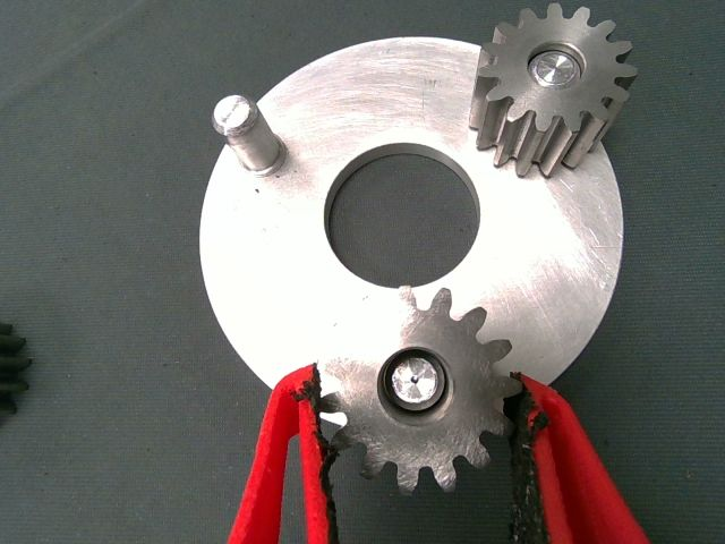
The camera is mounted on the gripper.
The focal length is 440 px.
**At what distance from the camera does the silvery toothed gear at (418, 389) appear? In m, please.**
0.086 m

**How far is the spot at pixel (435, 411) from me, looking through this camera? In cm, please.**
8.4 cm

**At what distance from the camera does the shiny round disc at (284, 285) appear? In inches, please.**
5.5 in

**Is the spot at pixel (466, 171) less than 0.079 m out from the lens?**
no

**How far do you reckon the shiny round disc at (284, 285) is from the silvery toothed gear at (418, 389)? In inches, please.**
2.7 in

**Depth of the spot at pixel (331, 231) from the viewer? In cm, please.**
15.0 cm

